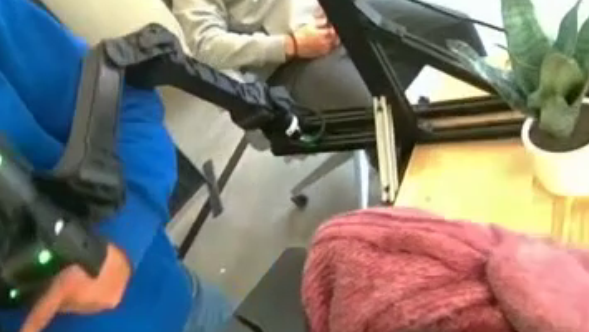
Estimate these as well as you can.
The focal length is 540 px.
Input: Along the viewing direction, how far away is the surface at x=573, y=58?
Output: 574 mm.
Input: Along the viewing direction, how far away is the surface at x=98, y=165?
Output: 524 mm.
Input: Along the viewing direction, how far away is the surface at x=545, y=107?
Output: 605 mm.
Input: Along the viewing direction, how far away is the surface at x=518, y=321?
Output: 77 mm.
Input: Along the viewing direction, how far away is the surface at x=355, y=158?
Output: 2404 mm.
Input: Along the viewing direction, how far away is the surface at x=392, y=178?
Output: 838 mm.
